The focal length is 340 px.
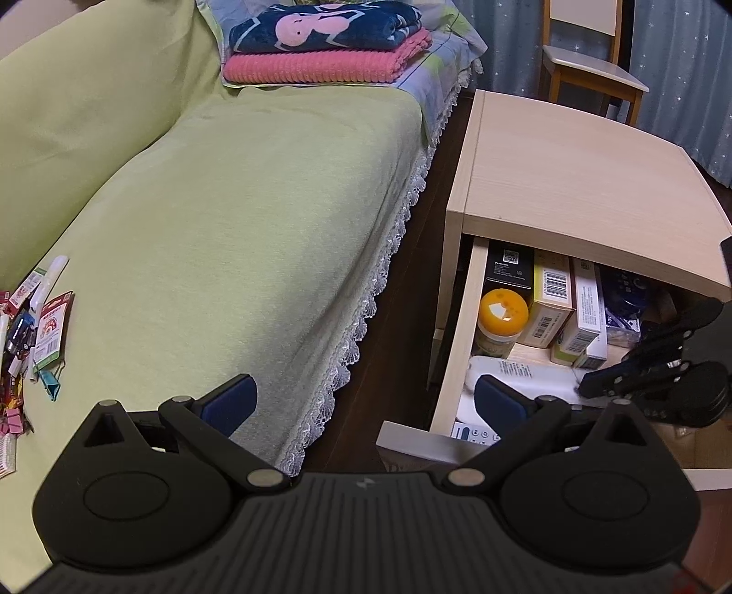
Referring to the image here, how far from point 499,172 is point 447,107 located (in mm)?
750

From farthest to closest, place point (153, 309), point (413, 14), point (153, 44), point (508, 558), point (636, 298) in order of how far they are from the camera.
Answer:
point (413, 14)
point (153, 44)
point (153, 309)
point (636, 298)
point (508, 558)

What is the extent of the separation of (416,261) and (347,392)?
37.0 cm

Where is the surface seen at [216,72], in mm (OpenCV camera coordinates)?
(-420, -613, 703)

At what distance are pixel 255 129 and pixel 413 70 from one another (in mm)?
443

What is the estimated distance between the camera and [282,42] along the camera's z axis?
2.041 feet

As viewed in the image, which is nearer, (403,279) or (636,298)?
(636,298)

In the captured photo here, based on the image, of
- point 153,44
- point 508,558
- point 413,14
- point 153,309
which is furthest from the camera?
point 413,14

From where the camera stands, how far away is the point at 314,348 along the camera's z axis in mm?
449

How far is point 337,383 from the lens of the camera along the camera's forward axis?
1.692 feet

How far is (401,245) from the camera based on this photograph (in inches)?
34.38

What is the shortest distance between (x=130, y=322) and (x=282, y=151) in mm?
329

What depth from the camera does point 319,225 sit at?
15.89 inches

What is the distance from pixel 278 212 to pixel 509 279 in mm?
275

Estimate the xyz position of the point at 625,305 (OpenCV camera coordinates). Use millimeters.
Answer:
(260, 7, 281)

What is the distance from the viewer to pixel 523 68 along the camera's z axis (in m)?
1.13

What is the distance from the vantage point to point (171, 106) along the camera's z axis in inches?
25.15

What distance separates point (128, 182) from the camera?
0.51m

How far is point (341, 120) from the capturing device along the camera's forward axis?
53.4 centimetres

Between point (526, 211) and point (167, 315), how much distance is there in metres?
0.36

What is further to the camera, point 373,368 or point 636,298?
point 373,368

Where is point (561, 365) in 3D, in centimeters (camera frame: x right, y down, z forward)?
(17.8, 6.2, 28.3)

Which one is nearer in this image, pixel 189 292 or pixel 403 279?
pixel 189 292
